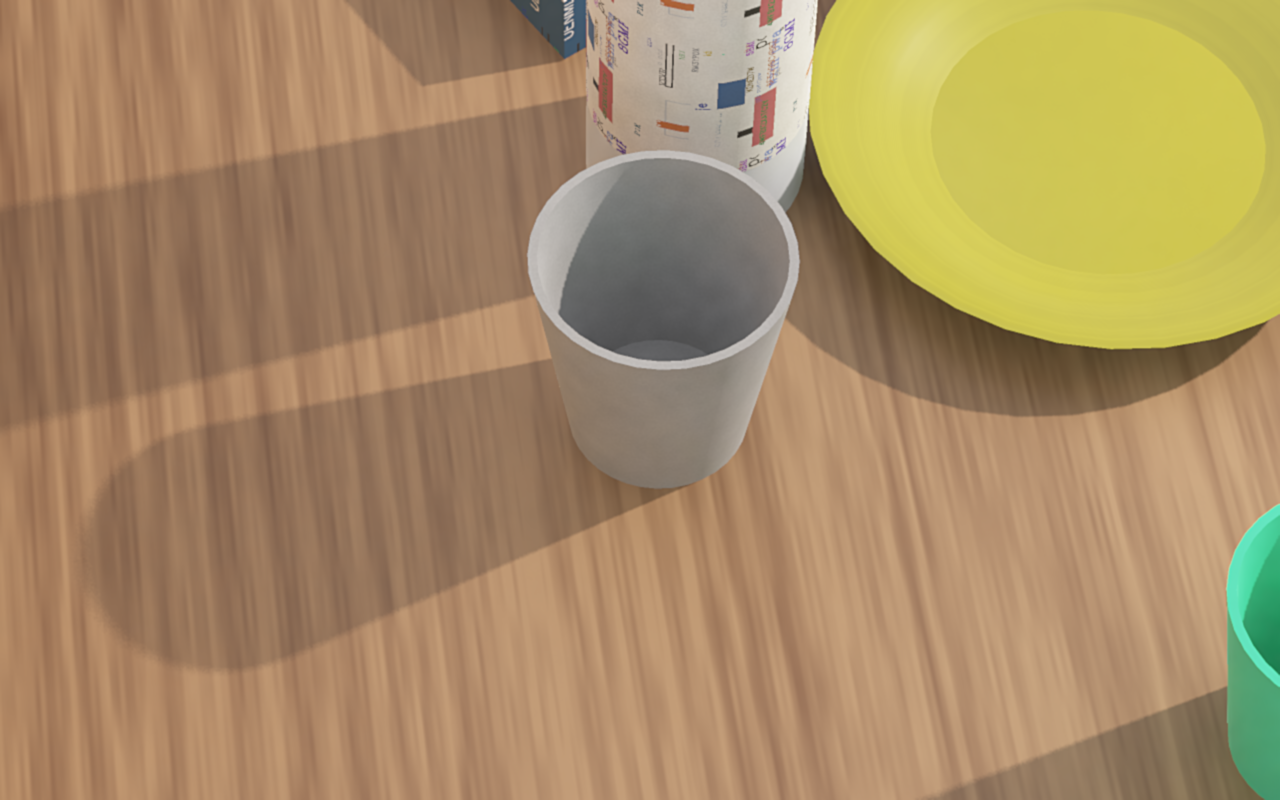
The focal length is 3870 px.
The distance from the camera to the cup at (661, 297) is 4.2 feet.
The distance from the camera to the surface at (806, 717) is 4.0 feet.
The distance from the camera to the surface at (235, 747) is 4.0 feet.
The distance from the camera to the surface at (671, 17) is 4.0 feet.
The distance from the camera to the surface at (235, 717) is 4.0 feet.
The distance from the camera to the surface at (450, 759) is 4.0 feet.
